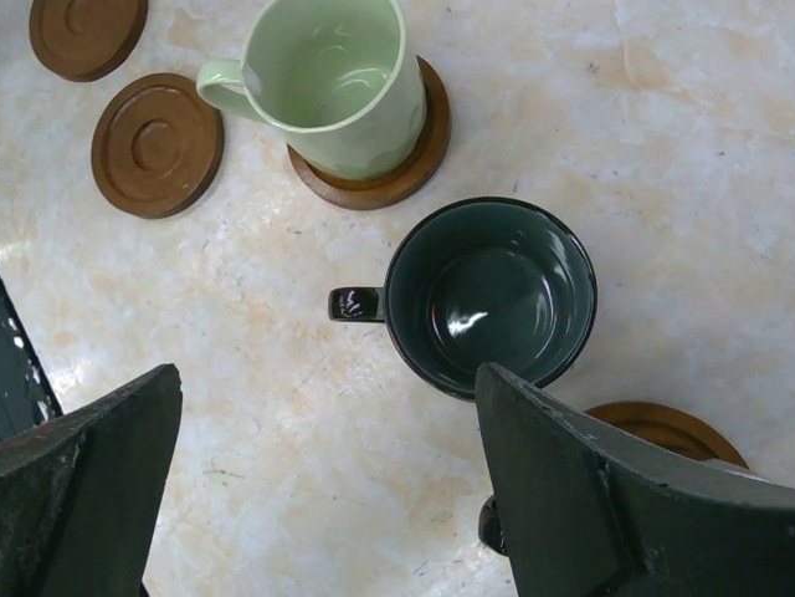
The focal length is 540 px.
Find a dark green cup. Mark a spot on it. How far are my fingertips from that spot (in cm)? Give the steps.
Where the fingertips would meet: at (327, 376), depth ≈ 14.9 cm
Dark green cup: at (486, 299), depth ≈ 31.0 cm
Forward = object depth - fingertip depth = 31.0 - 14.9 = 16.1 cm
Right of the fingertips ≈ 8.7 cm
Down from the fingertips ≈ -2.2 cm
Total distance = √(forward² + right² + down²) = √(16.1² + 8.7² + (-2.2)²) = 18.4 cm
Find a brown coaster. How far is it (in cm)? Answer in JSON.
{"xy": [160, 131], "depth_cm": 40.2}
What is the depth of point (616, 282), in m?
0.31
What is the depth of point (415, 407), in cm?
33.3
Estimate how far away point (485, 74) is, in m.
0.34
